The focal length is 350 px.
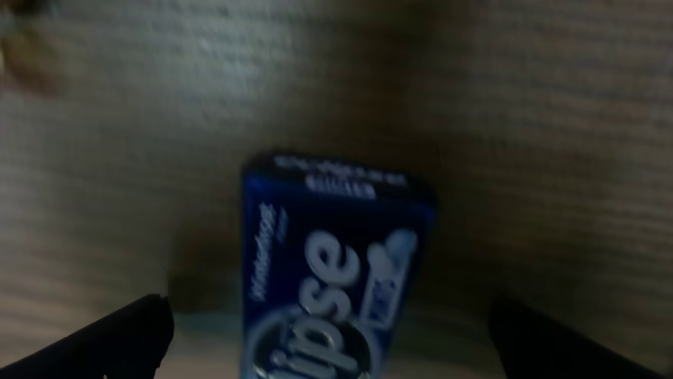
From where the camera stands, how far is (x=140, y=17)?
0.075 m

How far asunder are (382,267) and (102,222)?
0.076 m

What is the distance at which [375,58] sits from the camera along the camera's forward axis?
7.6 centimetres

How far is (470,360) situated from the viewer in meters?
0.101

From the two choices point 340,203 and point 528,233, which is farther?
point 528,233

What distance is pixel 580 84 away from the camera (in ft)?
0.246

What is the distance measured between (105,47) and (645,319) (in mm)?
153

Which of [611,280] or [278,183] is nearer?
[278,183]

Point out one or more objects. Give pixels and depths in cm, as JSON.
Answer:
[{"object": "blue candy packet", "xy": [337, 278], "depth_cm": 7.0}]

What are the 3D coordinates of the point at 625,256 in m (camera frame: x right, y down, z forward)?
(0.074, 0.016, 0.088)

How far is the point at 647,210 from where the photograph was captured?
0.274 ft

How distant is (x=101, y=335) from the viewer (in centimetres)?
7.2

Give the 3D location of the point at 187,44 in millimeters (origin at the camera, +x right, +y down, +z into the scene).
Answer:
(-33, -33, 77)

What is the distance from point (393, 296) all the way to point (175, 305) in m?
0.067

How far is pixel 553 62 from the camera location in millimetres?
74

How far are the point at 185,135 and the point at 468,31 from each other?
0.225ft

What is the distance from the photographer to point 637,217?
0.084 m
